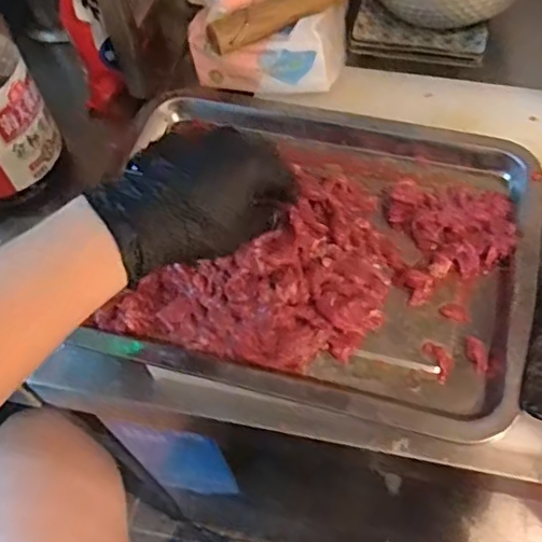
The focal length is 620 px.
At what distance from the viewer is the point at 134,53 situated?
0.574m

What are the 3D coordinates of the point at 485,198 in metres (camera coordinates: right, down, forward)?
(0.175, -0.059, 0.491)

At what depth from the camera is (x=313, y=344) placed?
43.7 centimetres

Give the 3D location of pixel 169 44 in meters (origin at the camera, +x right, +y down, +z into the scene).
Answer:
(-0.108, -0.243, 0.661)

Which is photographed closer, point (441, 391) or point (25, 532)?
point (441, 391)

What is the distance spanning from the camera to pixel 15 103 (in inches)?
19.46

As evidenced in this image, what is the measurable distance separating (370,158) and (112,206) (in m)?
0.258

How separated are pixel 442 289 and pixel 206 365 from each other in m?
0.186

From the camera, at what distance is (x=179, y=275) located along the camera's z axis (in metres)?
0.469

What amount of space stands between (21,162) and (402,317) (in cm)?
33.8

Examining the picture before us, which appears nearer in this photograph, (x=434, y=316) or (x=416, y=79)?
(x=434, y=316)

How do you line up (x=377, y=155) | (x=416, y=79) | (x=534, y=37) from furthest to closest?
(x=534, y=37) > (x=416, y=79) > (x=377, y=155)

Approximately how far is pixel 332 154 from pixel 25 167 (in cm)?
26.2

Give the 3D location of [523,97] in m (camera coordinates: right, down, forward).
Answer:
(0.241, -0.165, 0.568)

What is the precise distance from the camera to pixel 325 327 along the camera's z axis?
17.08 inches

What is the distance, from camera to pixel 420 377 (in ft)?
1.399

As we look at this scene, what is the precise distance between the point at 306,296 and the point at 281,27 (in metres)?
0.263

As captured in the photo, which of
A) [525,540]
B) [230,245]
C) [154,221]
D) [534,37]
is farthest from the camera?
[525,540]

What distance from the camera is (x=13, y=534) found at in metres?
0.640

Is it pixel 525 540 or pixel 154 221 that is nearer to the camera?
pixel 154 221

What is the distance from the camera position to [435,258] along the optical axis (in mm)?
464

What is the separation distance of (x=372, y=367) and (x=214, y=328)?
115mm

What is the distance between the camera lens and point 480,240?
47.5cm
